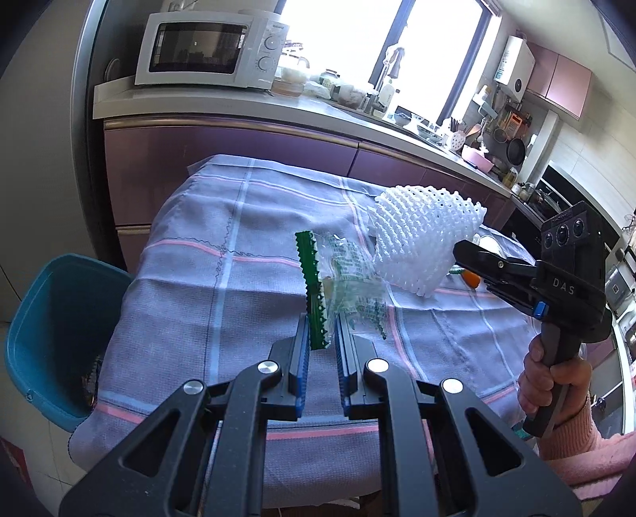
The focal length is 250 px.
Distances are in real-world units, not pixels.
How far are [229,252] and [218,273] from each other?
0.102 feet

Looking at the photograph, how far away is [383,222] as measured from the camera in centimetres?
20.8

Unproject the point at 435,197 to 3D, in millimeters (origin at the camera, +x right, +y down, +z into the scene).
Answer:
(102, -53, 196)

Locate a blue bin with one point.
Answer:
(48, 318)

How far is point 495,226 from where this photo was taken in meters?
1.431

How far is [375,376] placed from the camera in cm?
7.4

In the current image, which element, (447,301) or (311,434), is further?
(447,301)

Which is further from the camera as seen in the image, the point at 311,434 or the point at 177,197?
the point at 177,197

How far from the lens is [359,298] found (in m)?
0.127

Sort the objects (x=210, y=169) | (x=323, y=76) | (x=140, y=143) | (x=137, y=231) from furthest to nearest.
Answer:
(x=323, y=76), (x=137, y=231), (x=140, y=143), (x=210, y=169)

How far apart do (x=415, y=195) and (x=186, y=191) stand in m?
0.265

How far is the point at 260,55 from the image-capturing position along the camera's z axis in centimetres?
53.4

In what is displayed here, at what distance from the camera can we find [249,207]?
281 mm

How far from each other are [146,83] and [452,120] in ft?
5.837

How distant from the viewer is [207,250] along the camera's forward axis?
0.214m

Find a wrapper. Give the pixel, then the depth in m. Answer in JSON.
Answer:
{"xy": [342, 278], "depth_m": 0.125}

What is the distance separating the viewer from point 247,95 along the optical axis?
539 mm

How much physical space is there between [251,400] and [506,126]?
2.415 meters

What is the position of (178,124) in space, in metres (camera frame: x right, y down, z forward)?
(-0.331, -0.309, 0.438)
